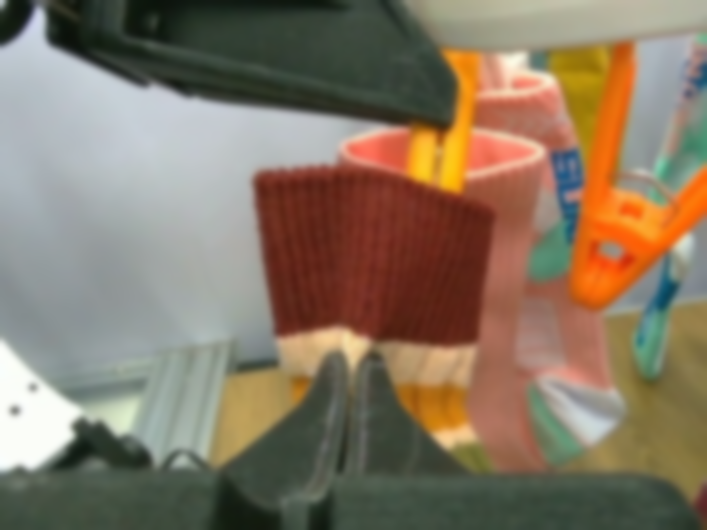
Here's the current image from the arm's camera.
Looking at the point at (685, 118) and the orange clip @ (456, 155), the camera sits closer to the orange clip @ (456, 155).
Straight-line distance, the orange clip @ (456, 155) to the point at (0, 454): 35.3 centimetres.
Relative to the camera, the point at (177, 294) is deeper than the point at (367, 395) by 55.7 centimetres.
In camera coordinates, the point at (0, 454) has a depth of 36.7 centimetres.
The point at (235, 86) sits 14.3 centimetres from the camera.
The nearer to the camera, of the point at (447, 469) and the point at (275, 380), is the point at (447, 469).
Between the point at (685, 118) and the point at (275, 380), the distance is 45.6 centimetres.
